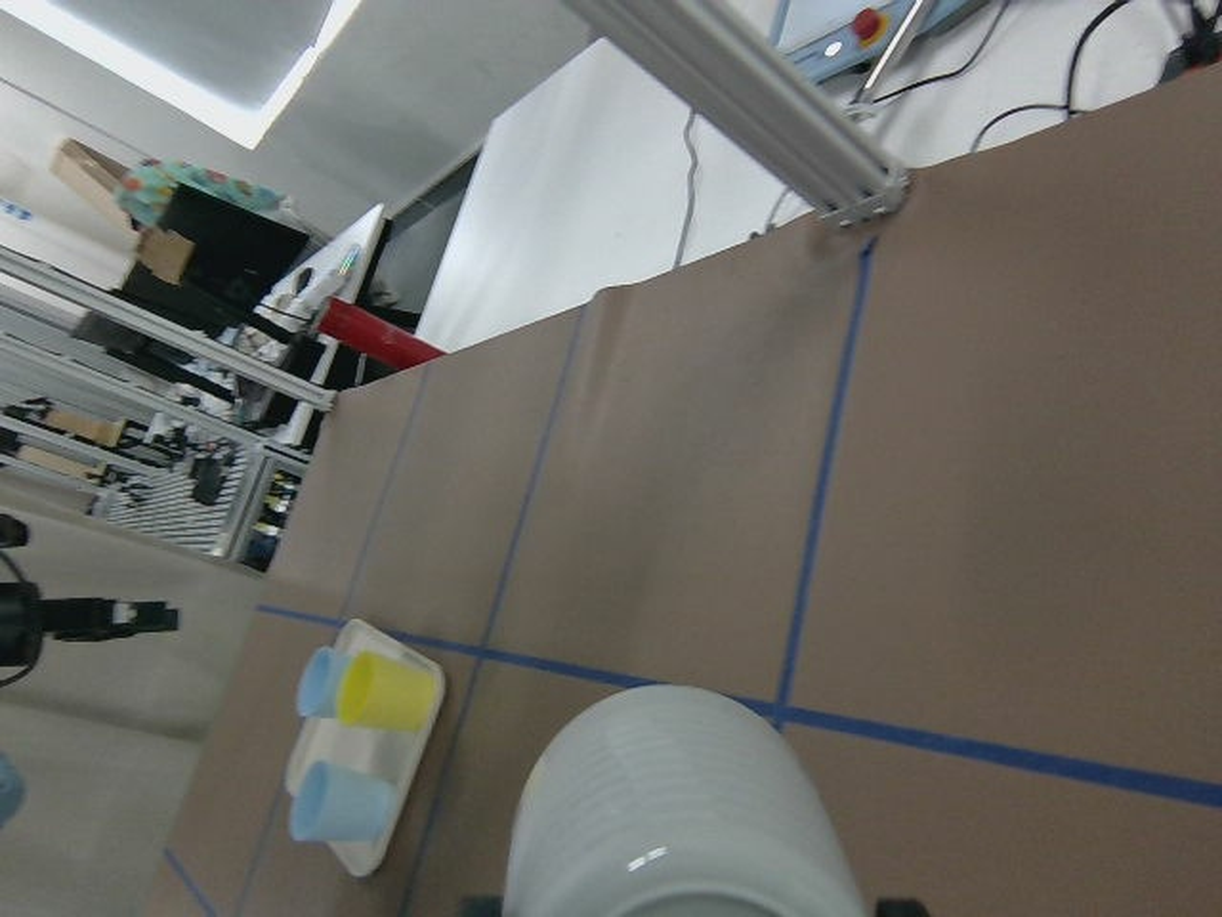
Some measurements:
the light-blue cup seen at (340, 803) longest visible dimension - 9.5 cm
